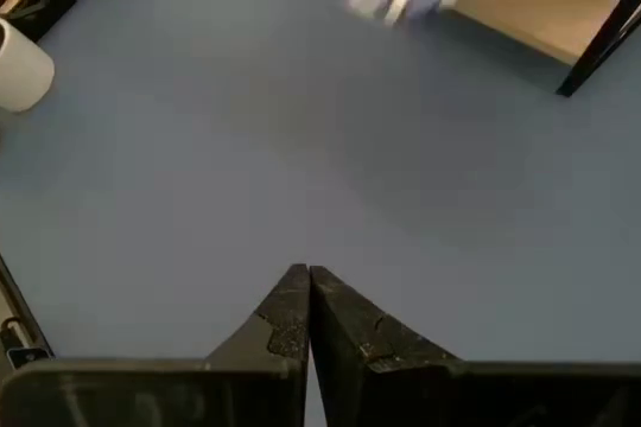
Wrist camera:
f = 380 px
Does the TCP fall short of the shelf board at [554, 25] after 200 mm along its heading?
yes
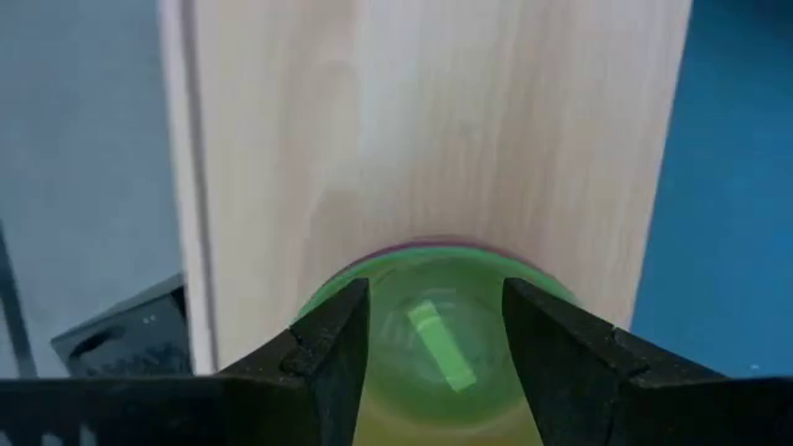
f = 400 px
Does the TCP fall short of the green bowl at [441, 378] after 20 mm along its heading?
yes
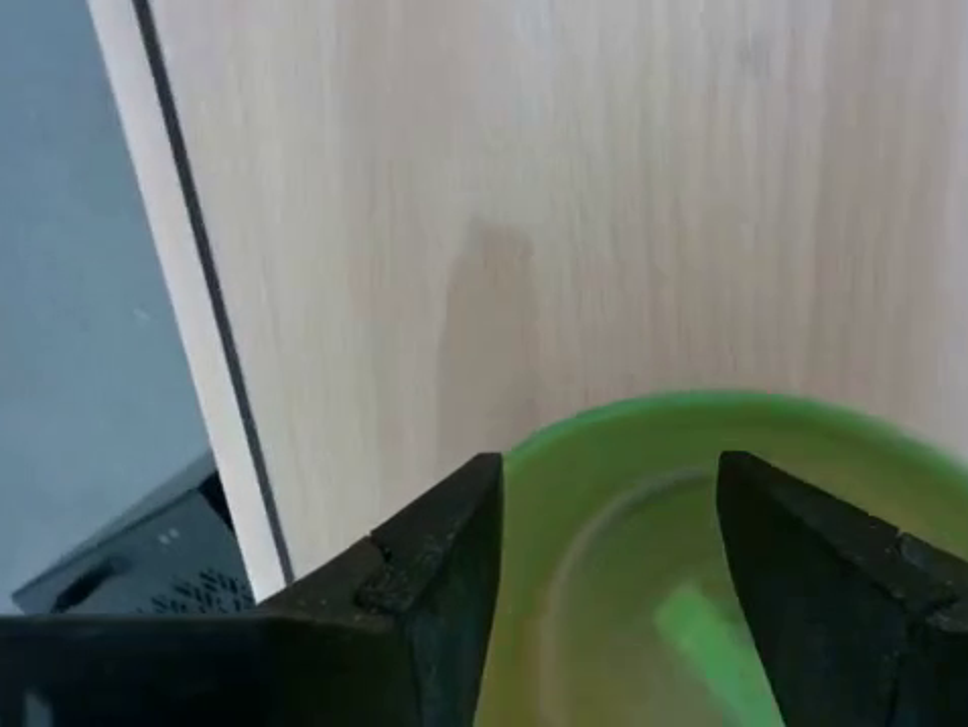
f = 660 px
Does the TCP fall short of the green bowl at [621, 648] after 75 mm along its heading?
no
